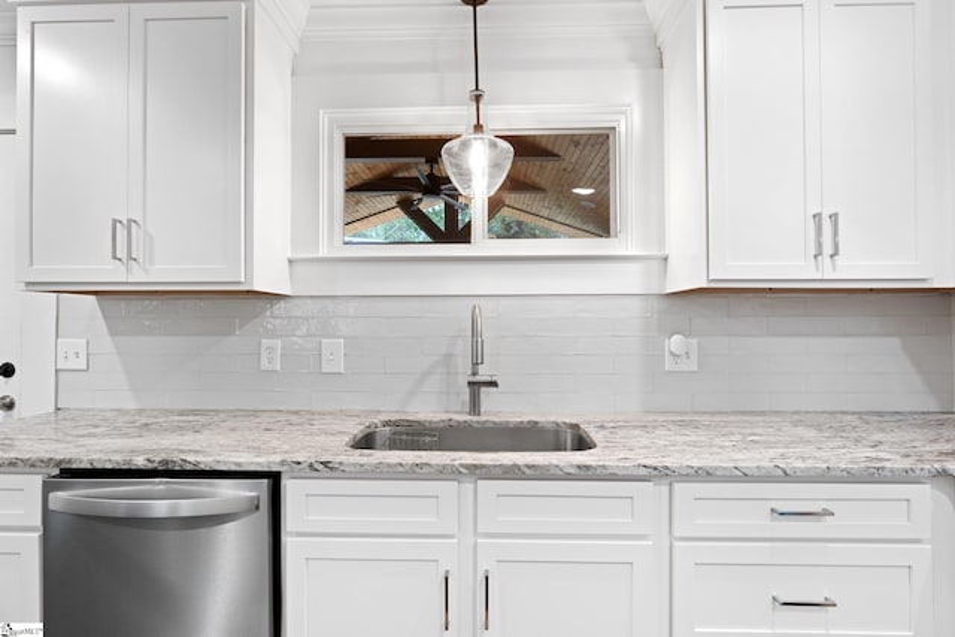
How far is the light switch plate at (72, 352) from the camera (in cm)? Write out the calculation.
Edge pixels: (72, 338), (72, 371)
True size ~ 12.1 cm
Size in the image = 371 - 338 = 33 px
Focal length ~ 640 px
Depth = focal length * true size / size in the image = 640 * 12.1 / 33 = 234.7 cm
